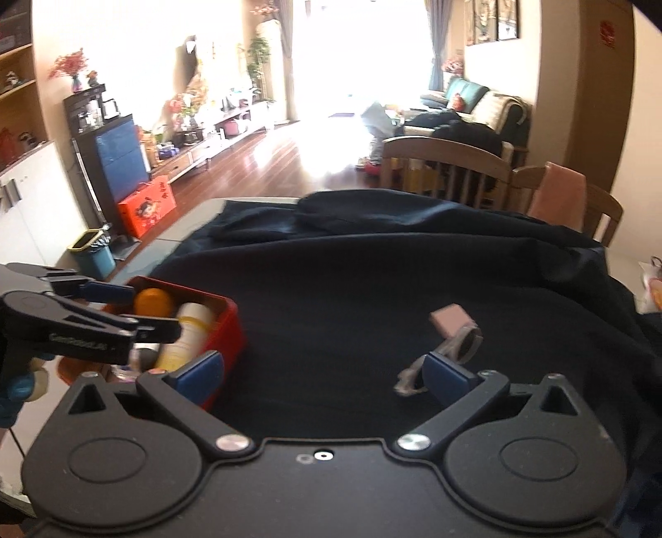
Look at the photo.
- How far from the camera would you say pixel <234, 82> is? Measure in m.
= 3.24
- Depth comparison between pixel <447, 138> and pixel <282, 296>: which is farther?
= pixel <447, 138>
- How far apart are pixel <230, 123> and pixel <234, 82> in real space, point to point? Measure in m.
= 0.68
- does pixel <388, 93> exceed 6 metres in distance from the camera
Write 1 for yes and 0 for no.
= 0
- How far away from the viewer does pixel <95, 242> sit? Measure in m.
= 1.55
